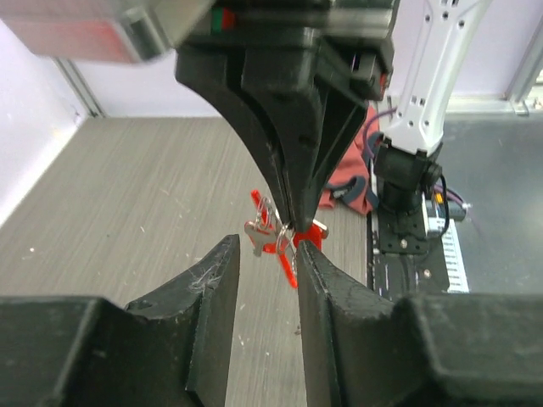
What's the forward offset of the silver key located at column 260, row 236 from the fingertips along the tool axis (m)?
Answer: About 0.027 m
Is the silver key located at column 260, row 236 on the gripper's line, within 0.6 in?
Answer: Nope
